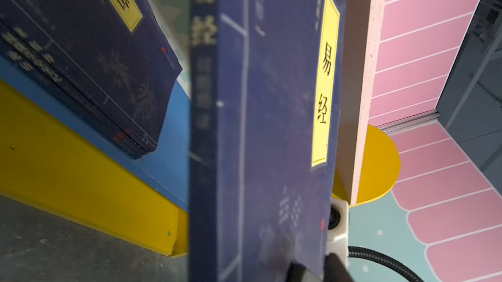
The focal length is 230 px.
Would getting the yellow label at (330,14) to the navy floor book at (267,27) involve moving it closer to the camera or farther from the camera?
closer

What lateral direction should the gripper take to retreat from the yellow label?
left

